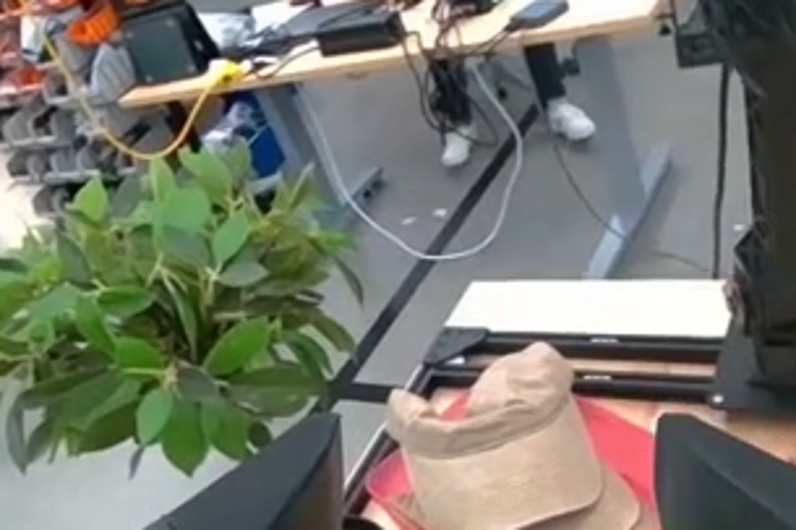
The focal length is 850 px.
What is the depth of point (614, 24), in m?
1.962
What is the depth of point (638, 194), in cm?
263.3
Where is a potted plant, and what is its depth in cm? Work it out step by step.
Pixel: (144, 332)
Opposite edges: (4, 439), (314, 213)
Span in pixels = √((314 - 4)² + (439 - 213)²) = 384 px
Physical span ≈ 21.3 cm
Depth = focal length · physical span / span in pixels = 850 · 21.3 / 384 = 47.1 cm
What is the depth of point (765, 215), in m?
0.608
